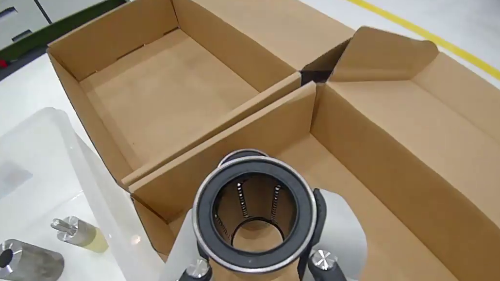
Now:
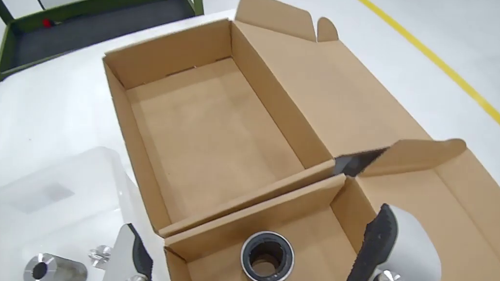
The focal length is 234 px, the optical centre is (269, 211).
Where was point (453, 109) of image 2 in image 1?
hidden
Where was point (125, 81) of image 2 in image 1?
[75, 72]
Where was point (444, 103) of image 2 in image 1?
hidden
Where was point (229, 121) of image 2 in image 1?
[187, 82]
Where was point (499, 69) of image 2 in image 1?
[457, 13]
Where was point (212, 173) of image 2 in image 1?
[178, 132]
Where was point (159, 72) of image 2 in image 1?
[108, 56]
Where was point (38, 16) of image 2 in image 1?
out of view
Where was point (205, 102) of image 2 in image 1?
[159, 72]
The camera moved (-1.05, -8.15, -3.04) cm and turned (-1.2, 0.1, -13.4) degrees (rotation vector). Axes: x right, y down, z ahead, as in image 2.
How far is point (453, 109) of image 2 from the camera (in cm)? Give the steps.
In image 1: hidden, so can't triangulate
Depth: about 123.6 cm
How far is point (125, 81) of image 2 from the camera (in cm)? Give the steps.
In image 1: (75, 72)
Lens distortion: too large to triangulate
Depth: about 37.8 cm
